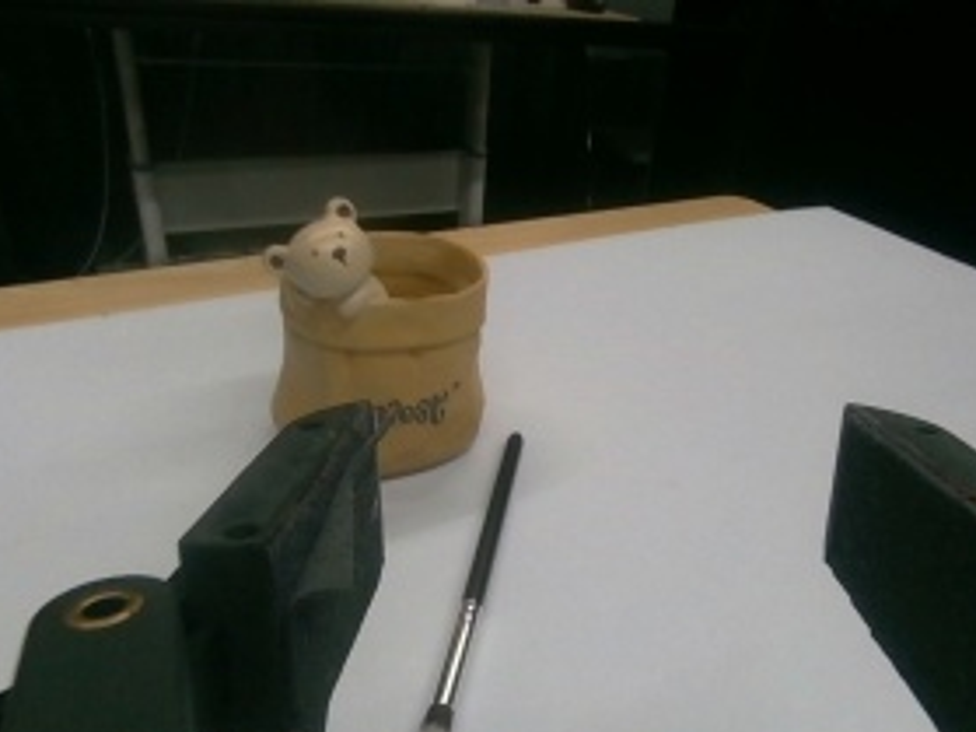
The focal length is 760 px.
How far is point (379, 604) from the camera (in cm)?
24.9
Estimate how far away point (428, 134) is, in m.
1.81
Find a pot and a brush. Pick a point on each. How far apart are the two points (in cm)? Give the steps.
Pot: pixel (386, 348), depth ≈ 27.0 cm
Brush: pixel (477, 586), depth ≈ 25.5 cm
Offset across the image ≈ 8.8 cm
Depth offset = 27.0 - 25.5 = 1.5 cm
Distance = √(offset across the image² + depth offset²) = √(8.8² + 1.5²) = 8.9 cm
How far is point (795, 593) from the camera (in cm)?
27.6
